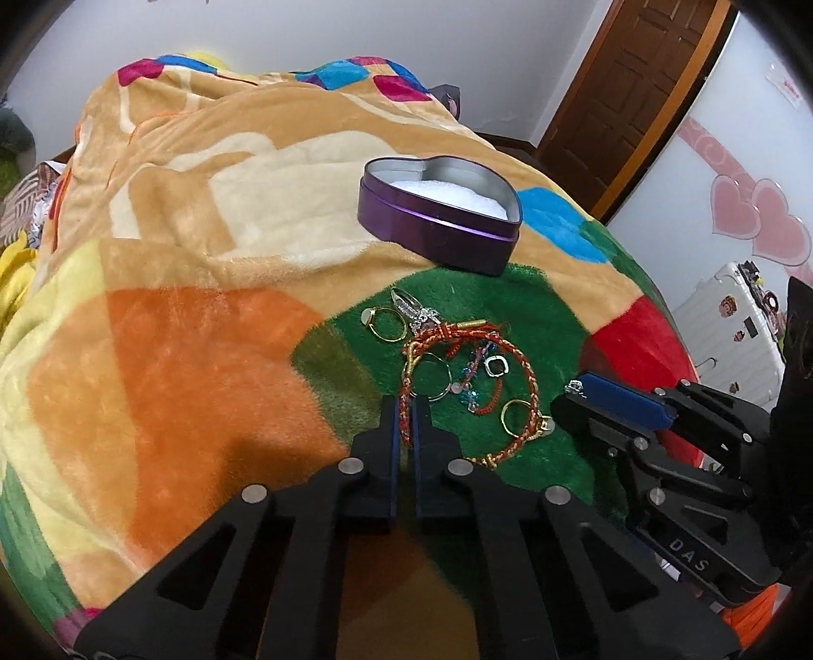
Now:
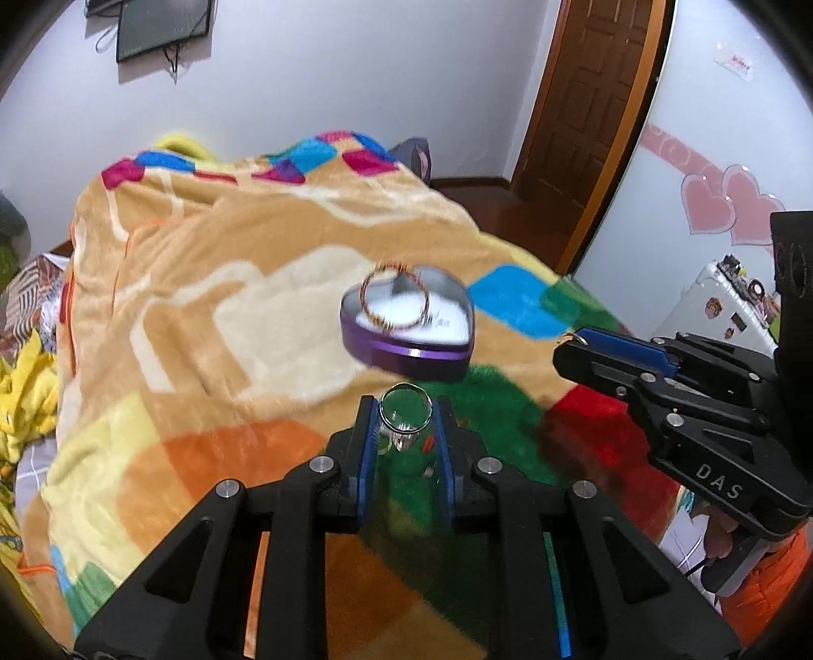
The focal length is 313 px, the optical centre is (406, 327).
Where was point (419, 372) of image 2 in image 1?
[449, 257]
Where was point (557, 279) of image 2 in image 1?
[592, 219]
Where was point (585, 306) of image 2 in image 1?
[620, 250]
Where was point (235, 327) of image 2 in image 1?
[231, 190]
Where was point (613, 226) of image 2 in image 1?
[636, 206]
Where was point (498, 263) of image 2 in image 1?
[535, 184]
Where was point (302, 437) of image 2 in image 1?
[288, 311]
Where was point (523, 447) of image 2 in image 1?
[565, 367]
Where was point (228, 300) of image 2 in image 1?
[230, 168]
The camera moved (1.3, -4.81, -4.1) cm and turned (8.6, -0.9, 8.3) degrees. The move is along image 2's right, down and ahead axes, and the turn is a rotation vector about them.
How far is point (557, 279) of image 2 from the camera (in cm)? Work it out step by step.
Match in image 1: (592, 219)
Lens distortion: too large to triangulate
Depth: about 34.2 cm
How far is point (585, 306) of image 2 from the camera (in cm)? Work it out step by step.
Match in image 1: (620, 250)
Lens distortion: too large to triangulate
Depth: about 31.2 cm
